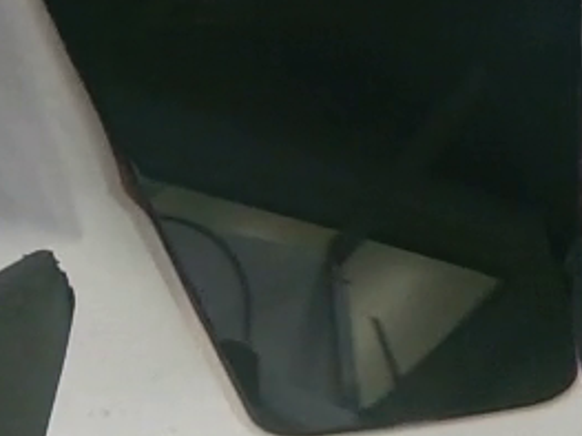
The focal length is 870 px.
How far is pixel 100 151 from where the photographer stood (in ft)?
0.476

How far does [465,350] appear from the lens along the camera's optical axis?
0.178m

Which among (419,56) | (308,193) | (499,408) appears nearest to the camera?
(419,56)

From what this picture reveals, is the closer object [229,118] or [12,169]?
[229,118]

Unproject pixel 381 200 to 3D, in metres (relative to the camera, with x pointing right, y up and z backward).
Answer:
(0.015, 0.003, -0.146)

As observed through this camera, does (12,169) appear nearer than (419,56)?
No

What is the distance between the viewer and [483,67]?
0.408 ft

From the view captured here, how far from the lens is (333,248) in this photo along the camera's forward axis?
0.510 ft

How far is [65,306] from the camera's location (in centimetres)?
15.1

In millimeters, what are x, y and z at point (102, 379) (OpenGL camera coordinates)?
(-43, -37, -203)

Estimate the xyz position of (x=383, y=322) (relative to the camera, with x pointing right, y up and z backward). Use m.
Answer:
(0.018, -0.020, -0.171)

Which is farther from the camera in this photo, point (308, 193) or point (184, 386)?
point (184, 386)

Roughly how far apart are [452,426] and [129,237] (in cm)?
10.2

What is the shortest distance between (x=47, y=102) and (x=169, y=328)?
2.55 inches

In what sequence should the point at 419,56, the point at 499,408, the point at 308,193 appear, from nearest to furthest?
the point at 419,56 < the point at 308,193 < the point at 499,408

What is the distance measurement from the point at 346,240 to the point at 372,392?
0.159ft

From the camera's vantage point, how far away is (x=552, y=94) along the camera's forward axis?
12.8cm

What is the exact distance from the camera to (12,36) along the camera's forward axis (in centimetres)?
13.1

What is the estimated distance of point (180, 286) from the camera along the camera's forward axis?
16.6 centimetres

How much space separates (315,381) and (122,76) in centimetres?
8.5

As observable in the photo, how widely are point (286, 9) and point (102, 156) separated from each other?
0.153ft

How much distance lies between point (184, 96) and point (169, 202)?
0.96 inches

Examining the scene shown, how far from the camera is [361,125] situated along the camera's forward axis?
0.437ft
